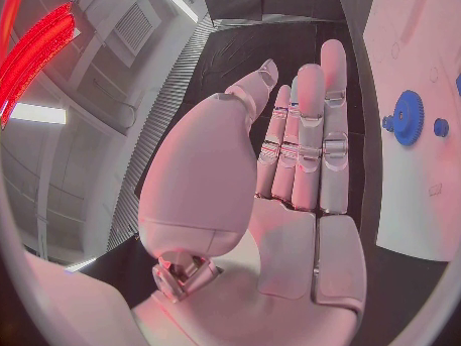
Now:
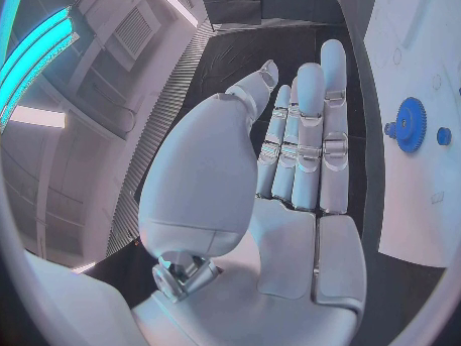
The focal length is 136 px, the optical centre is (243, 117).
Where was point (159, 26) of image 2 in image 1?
[160, 22]
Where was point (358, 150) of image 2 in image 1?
[357, 147]
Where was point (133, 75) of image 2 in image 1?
[134, 71]
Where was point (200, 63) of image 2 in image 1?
[200, 58]
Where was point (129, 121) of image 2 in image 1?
[130, 117]
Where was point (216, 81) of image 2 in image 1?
[216, 77]
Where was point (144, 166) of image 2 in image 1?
[145, 162]
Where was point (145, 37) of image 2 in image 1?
[146, 33]
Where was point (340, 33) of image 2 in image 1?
[340, 30]
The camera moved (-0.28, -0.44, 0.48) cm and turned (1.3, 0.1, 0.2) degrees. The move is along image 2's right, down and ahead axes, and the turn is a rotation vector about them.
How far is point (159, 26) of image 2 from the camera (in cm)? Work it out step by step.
Same point in image 1: (160, 22)
Lens distortion: too large to triangulate
Estimated depth ≈ 152.6 cm
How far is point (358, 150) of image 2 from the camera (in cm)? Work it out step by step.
Same point in image 1: (357, 147)
Lens distortion: too large to triangulate
Estimated depth ≈ 59.5 cm
